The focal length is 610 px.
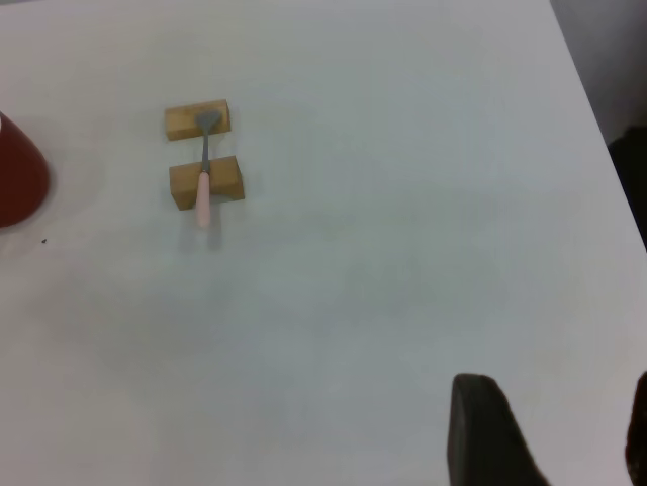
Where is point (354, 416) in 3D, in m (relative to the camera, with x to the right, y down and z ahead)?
(0.028, 0.130, 0.476)

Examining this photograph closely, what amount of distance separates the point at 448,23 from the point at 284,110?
21.1 cm

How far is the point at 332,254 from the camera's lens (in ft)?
1.791

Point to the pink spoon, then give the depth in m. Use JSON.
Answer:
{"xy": [204, 175], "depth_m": 0.536}

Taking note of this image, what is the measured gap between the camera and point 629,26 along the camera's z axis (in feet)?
3.297

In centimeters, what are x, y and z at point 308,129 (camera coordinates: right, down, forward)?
(-1.0, -12.0, 61.6)

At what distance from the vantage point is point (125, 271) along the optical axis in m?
0.549

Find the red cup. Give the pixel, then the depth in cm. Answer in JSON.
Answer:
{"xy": [15, 173], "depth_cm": 54.4}

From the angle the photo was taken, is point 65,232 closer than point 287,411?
No

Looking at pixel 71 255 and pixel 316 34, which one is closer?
pixel 71 255

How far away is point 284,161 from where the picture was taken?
0.599 meters

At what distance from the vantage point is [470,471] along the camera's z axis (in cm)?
9.0

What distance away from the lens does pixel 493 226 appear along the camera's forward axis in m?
0.551

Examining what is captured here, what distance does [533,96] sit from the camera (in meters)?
0.620

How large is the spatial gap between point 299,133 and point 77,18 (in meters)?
0.312

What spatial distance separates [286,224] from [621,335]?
0.965 ft

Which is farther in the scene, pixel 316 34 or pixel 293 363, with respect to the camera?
pixel 316 34

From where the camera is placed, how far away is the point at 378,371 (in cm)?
49.2

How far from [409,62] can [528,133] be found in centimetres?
14.6
